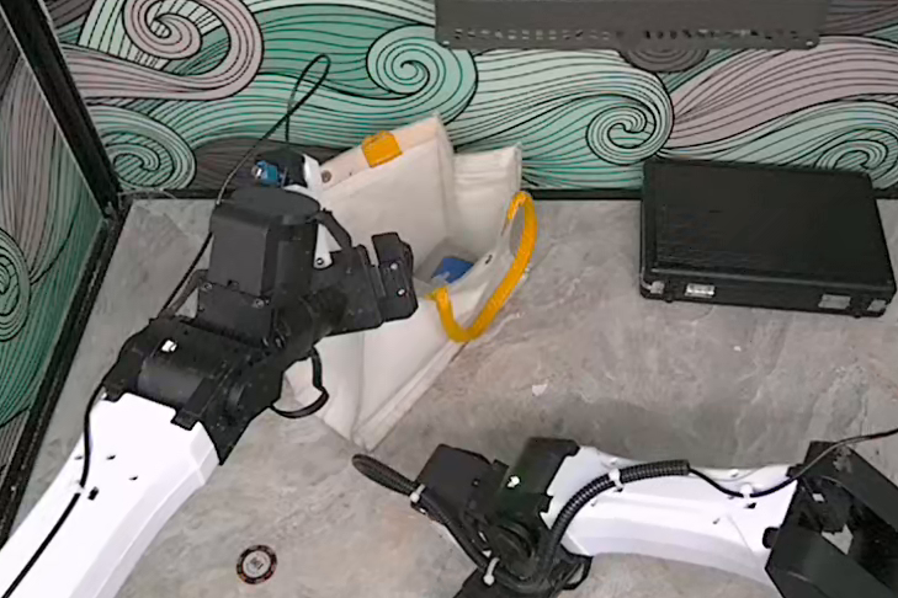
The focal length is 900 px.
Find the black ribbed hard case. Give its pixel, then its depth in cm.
(707, 214), 113.1 cm
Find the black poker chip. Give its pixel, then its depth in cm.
(258, 564), 90.0 cm
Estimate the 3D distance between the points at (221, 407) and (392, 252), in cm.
21.2
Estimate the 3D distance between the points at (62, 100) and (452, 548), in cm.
73.6
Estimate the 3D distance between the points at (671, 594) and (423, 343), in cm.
35.6
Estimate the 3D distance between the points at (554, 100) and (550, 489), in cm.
65.8
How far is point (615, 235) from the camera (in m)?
1.196
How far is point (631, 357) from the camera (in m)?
1.073
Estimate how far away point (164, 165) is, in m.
1.249
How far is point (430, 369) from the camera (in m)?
1.052
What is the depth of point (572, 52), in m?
1.100
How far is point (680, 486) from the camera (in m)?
0.570
